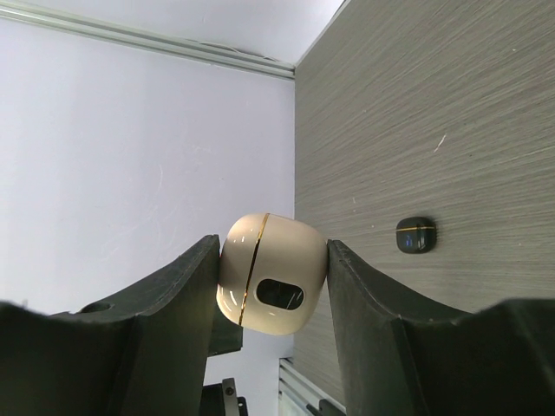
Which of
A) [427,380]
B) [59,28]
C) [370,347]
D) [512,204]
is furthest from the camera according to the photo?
[59,28]

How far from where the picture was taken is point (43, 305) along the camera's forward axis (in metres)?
0.640

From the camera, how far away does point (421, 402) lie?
0.061 meters

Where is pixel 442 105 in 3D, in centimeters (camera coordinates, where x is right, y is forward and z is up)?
(19.3, 39.7, 12.0)

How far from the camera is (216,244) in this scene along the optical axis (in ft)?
0.458

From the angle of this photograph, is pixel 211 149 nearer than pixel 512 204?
No

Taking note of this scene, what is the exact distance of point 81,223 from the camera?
68.4 centimetres

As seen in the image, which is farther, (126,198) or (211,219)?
(211,219)

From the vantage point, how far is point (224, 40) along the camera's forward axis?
31.49 inches

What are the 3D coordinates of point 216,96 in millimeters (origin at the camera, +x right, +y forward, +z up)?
(-152, 823, 269)

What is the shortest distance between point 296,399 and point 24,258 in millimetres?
602

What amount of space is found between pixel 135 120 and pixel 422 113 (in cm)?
59.7

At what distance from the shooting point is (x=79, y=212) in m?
0.684

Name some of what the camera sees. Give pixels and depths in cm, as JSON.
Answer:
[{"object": "cream-white charging case", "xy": [270, 281], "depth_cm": 13.5}]

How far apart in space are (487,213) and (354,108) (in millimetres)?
308

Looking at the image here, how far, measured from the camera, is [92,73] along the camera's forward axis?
72.6cm

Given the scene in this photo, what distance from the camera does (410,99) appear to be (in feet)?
1.474

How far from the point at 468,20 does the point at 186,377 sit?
0.443 metres
